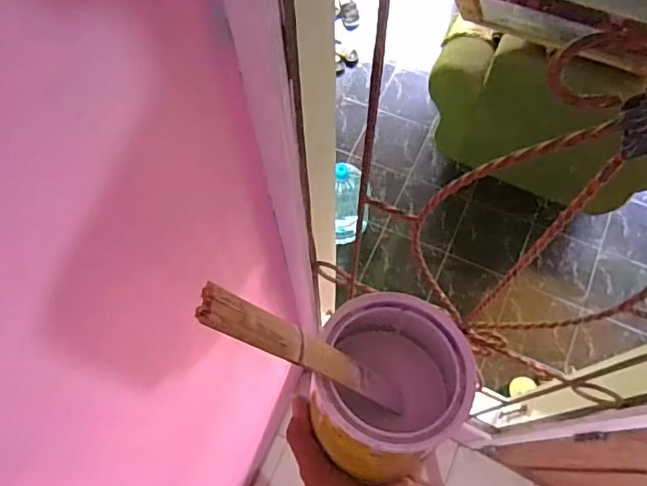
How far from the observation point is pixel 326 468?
15.59 inches

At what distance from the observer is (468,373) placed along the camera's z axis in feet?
1.139

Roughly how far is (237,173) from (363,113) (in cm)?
217.6

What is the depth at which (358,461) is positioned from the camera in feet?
1.271

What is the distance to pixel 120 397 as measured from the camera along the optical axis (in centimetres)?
62.1

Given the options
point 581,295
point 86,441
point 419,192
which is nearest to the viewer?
point 86,441

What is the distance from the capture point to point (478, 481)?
199.9cm

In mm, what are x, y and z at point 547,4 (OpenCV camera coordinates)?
(143, -153, 336)

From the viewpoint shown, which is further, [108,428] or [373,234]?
[373,234]

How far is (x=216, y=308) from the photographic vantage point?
0.843 feet

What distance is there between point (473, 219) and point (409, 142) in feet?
1.763

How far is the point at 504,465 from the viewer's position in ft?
6.568

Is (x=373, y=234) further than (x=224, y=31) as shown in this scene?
Yes

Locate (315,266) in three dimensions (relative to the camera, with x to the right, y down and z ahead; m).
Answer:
(-0.016, 0.046, 1.026)

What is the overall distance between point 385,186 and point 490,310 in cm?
75.6

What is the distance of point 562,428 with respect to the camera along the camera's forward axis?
1.170 metres

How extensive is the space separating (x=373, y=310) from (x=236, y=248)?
432mm

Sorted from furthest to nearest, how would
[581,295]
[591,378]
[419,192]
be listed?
[419,192], [581,295], [591,378]

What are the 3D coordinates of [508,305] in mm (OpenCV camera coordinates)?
(798, 269, 2265)

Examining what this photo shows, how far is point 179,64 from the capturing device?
17.25 inches

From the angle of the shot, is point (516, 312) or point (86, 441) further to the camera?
point (516, 312)

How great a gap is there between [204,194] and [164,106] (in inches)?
6.10

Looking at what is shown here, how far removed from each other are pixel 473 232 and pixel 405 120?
0.687 meters
